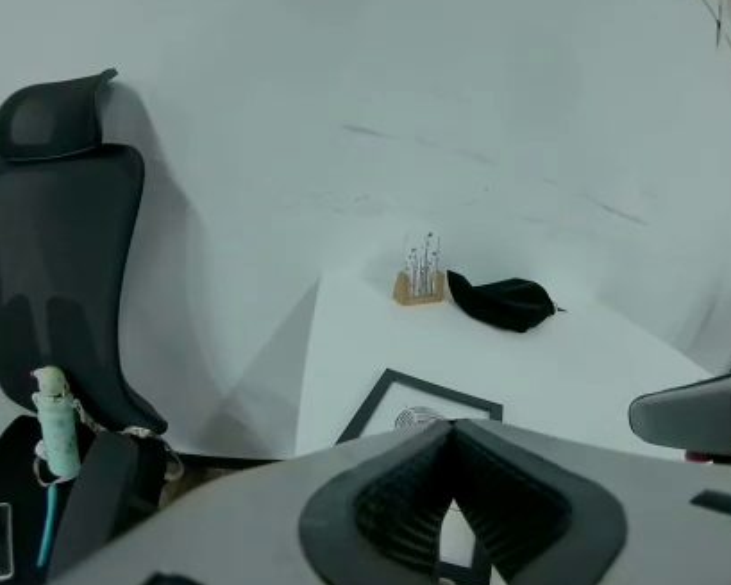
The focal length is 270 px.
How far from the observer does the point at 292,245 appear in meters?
0.595

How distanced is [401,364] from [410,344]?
5.3 cm

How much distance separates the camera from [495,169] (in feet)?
1.780

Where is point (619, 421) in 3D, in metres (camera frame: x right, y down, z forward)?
(0.349, 0.195, 0.255)

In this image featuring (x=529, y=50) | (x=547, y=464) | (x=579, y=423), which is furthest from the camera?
(x=529, y=50)

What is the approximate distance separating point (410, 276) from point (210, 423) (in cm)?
78.2

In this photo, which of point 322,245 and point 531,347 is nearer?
point 531,347

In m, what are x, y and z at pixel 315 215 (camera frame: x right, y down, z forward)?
(-0.108, -0.159, 0.571)

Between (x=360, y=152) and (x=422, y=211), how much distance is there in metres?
0.184

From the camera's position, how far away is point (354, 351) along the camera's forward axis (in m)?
0.391

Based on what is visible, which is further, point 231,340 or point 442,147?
point 231,340

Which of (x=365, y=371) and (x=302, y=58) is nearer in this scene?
(x=365, y=371)

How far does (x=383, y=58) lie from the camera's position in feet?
1.440

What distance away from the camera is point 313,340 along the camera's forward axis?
1.326 ft

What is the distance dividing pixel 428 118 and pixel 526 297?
0.458 meters

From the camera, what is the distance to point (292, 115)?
19.05 inches

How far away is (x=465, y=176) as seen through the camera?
0.549 meters

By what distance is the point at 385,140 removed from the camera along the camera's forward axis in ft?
1.683

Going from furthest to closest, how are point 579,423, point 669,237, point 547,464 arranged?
point 669,237 > point 579,423 > point 547,464

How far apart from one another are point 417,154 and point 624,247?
80.6 centimetres

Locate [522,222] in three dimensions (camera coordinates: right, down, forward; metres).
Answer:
(0.396, -0.184, 0.601)

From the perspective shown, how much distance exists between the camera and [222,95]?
1.496 ft

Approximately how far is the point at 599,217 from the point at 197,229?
3.511 ft
